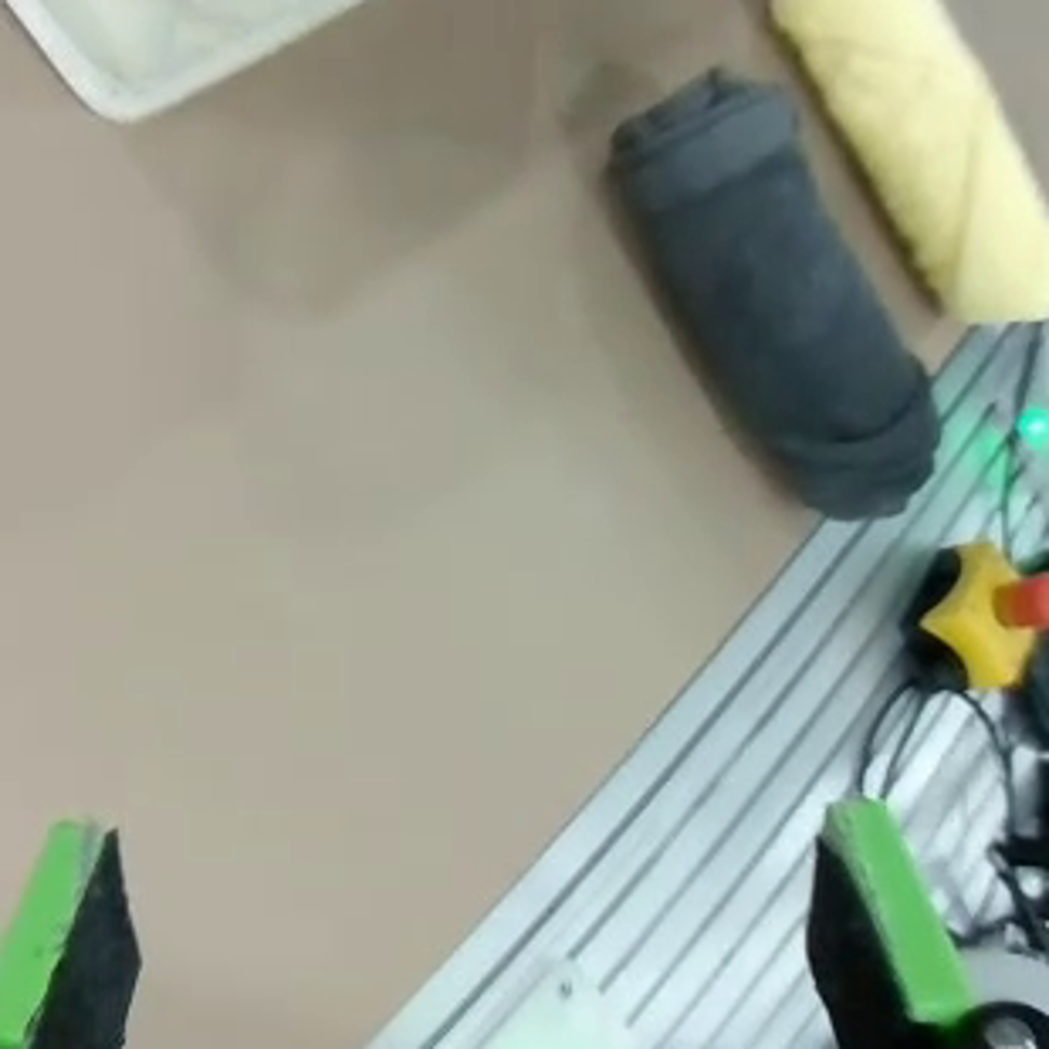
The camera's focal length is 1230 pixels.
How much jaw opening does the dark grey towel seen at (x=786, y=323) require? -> 3.1in
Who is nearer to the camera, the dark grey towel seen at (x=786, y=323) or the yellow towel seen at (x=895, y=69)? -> the dark grey towel
